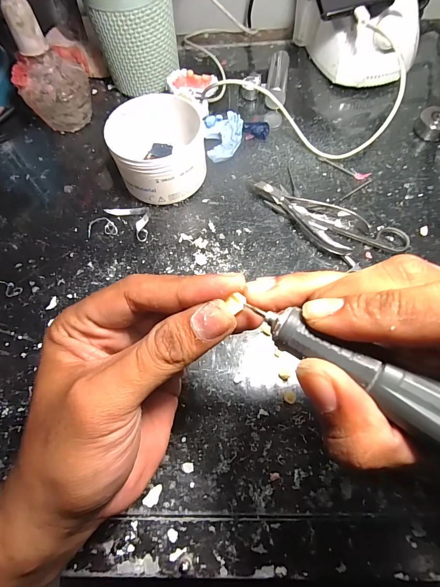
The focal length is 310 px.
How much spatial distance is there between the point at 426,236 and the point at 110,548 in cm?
36.5

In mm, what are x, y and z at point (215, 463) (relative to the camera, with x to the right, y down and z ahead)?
(-4, 124, 227)

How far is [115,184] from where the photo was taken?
1.137 ft

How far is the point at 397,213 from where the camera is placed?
0.314 meters

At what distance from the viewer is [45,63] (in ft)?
1.078

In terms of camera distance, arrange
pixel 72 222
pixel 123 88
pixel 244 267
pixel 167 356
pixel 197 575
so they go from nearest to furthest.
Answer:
pixel 167 356 < pixel 197 575 < pixel 244 267 < pixel 72 222 < pixel 123 88

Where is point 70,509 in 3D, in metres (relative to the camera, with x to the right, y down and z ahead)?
(-0.058, 0.083, 0.120)

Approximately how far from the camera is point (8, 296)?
11.48 inches

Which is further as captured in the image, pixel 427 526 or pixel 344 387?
pixel 427 526

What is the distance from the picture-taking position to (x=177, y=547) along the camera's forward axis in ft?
0.684

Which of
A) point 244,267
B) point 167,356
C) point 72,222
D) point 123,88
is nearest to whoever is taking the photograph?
point 167,356

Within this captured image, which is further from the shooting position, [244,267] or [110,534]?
[244,267]

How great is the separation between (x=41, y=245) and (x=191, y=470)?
0.840 feet

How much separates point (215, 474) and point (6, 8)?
0.441 m

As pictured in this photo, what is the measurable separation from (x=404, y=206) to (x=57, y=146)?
0.399 m

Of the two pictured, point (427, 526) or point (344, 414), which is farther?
point (427, 526)

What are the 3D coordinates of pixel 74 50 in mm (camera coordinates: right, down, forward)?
(-188, -315, 403)

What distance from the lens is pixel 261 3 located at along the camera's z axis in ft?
1.445

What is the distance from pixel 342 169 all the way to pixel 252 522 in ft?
1.108

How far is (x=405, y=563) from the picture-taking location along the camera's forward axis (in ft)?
0.656

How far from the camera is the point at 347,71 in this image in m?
0.376

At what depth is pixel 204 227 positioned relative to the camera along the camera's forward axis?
31.5 cm

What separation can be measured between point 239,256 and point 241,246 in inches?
0.48
